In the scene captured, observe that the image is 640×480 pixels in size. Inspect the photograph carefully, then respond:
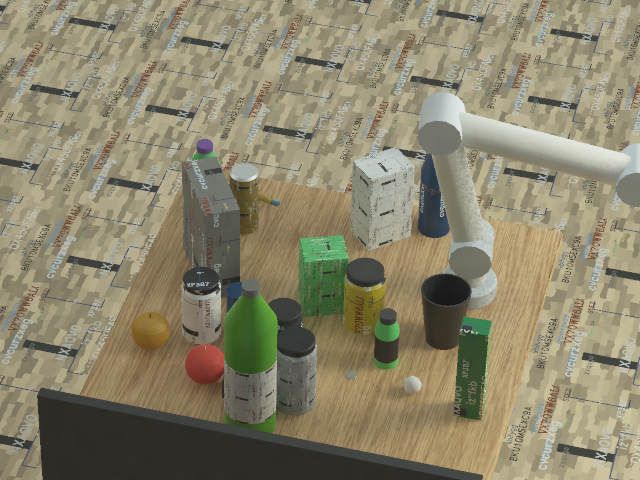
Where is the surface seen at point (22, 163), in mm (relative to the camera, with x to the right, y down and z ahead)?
(-695, -179, 6207)

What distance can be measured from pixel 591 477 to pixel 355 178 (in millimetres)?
996

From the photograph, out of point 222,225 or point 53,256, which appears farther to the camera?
point 53,256

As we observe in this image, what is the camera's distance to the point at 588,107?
6.42 m

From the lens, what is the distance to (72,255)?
595.6cm

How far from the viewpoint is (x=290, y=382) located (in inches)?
176.47

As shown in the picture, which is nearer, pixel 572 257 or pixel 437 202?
pixel 437 202

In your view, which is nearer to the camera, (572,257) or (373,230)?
(373,230)

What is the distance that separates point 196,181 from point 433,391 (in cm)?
56.4

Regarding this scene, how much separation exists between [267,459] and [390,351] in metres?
0.40

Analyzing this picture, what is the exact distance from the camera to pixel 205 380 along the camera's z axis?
456.3 cm

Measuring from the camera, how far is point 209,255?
184.87 inches

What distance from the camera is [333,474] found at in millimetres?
4288

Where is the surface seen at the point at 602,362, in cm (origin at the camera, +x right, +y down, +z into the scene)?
(60.8, 26.4, 572.2)

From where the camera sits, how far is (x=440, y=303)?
4691 millimetres

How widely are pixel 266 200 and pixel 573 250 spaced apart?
1.24 metres

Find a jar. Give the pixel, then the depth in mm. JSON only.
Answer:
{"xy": [363, 295], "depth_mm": 4634}

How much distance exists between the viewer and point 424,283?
15.223 ft
